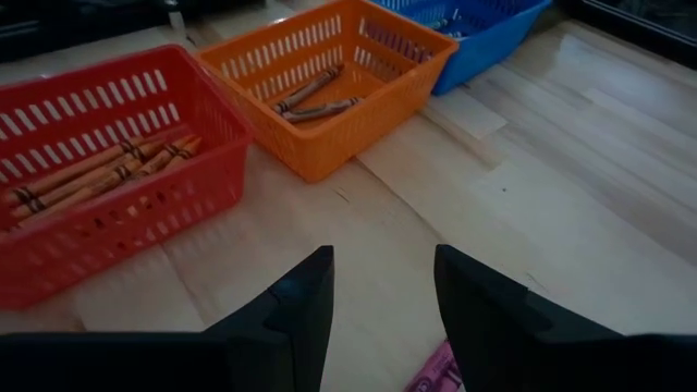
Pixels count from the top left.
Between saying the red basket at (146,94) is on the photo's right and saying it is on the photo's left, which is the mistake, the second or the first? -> the first
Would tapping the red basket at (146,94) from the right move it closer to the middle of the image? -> no
